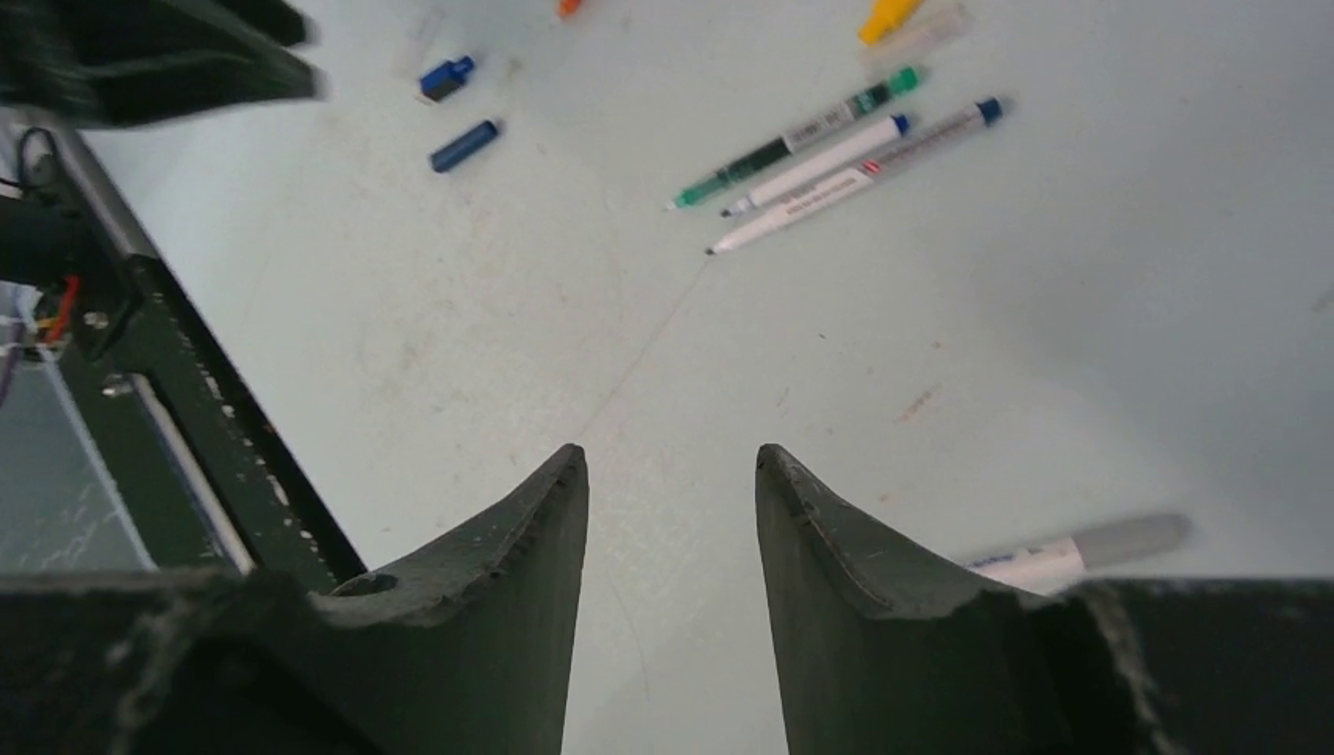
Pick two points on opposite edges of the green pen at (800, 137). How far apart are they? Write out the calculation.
Physical span: about 12.2 cm
Edges: (667, 208), (917, 75)
Span in pixels = sqrt((917 - 667)^2 + (208 - 75)^2) = 283 px
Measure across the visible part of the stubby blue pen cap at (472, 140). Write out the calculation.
Physical span: about 4.4 cm
Edges: (432, 167), (495, 126)
Span in pixels = sqrt((495 - 432)^2 + (167 - 126)^2) = 75 px
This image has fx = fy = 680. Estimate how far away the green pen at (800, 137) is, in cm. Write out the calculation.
Distance from the camera = focal length * physical span / span in pixels = 680 * 12.2 / 283 = 29.3 cm
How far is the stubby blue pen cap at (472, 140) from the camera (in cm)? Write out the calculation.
Distance from the camera = focal length * physical span / span in pixels = 680 * 4.4 / 75 = 39.9 cm
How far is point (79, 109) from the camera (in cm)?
23.9
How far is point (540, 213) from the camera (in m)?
0.359
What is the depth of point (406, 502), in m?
0.377
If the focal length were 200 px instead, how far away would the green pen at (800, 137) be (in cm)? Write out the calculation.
Distance from the camera = focal length * physical span / span in pixels = 200 * 12.2 / 283 = 8.6 cm
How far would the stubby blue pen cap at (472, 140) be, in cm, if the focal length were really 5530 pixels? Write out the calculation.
Distance from the camera = focal length * physical span / span in pixels = 5530 * 4.4 / 75 = 324.4 cm
